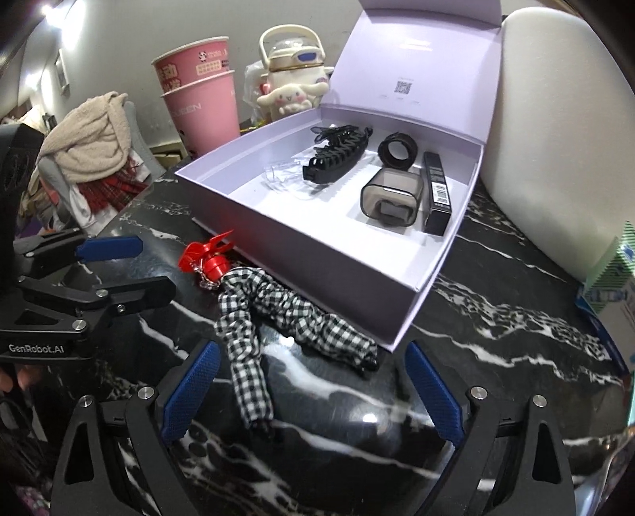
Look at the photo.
- Going by depth from the camera, is point <228, 184> the nearer one relative to point <441, 171>?
A) No
B) Yes
- A
- Going by depth from the camera, is point <176, 372> the nearer one relative to point <231, 272>?
A) No
B) Yes
- B
- Going by depth from the camera, is point <433, 120> the nearer one relative to point <419, 320>?
A) No
B) Yes
- A
- How far apart, point to point, are point <419, 320> and point <433, 120>?
A) 219 mm
B) 393 mm
C) 68 mm
D) 123 mm
- A
- From the camera, how far is point <235, 181>?
A) 246 mm
B) 501 mm
C) 121 mm
D) 60 mm
- A
- What's the spatial distance between point <235, 181> and point <176, 372>?
A) 219 mm
B) 333 mm
- A
